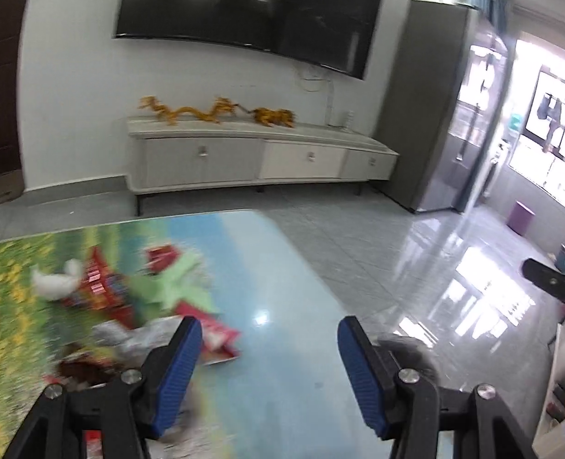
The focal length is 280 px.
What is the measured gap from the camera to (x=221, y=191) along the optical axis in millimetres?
1599

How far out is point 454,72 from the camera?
1494 millimetres

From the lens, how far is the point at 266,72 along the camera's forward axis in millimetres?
1440

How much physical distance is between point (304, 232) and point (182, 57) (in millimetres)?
1092

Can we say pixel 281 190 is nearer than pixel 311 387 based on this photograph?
No

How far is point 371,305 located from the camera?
3.502ft

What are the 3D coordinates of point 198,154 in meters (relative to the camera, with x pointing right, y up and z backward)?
(-0.380, 0.344, -1.216)

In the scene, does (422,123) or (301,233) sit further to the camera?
(422,123)

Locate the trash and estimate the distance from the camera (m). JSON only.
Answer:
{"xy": [153, 290], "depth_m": 0.265}

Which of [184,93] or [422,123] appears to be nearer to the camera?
[184,93]

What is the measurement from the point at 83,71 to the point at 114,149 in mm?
461

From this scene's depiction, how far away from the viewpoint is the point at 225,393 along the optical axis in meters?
0.221

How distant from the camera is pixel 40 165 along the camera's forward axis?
1020 millimetres

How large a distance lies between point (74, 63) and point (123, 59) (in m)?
0.244

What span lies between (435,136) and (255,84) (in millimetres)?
1295

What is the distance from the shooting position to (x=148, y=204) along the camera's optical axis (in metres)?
1.314

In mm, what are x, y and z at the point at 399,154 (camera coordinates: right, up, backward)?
(920, 598, -2037)

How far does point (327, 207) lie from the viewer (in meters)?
1.748
